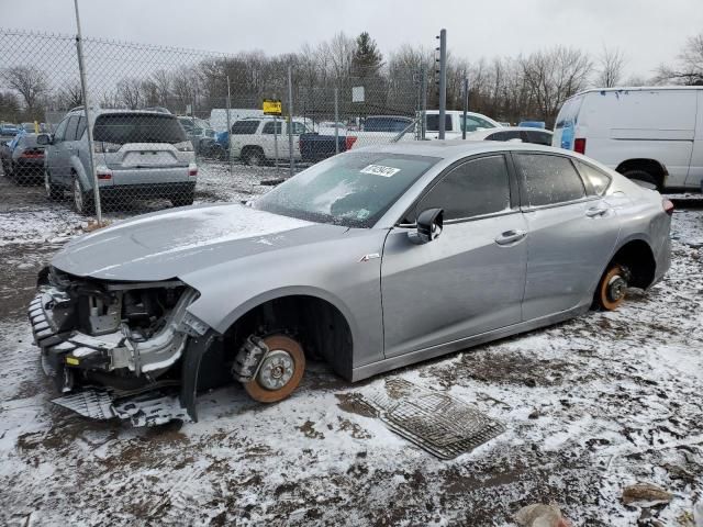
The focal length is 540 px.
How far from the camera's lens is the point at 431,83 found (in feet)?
39.9

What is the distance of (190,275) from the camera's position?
2.68 meters

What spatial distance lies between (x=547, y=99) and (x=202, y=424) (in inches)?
2462

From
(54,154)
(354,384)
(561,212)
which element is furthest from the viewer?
(54,154)

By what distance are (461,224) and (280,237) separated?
118 centimetres

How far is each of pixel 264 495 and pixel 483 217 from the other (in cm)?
220

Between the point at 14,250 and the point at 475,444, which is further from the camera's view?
the point at 14,250

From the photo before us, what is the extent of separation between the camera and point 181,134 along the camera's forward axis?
8.92 metres

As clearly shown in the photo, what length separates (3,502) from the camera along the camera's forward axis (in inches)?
90.2

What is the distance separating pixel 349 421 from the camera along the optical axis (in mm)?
2938

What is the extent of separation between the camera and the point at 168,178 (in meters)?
8.67

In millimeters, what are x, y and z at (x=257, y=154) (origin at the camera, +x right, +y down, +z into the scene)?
(-3082, -3587, 17656)

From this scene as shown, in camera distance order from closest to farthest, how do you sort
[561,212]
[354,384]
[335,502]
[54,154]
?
1. [335,502]
2. [354,384]
3. [561,212]
4. [54,154]

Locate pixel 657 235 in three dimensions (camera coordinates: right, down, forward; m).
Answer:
(2.64, -0.24, 4.64)

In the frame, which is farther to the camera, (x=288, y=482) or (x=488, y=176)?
(x=488, y=176)

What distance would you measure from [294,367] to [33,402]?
1.50m

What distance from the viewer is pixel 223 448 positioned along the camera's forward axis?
8.82ft

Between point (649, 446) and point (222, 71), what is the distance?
1292cm

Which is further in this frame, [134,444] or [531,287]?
[531,287]

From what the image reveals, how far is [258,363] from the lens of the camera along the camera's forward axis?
9.66 ft

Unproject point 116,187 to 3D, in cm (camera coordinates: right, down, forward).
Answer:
(-358, -116, 820)

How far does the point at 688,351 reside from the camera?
3.88 m

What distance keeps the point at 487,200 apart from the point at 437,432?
1.61 metres
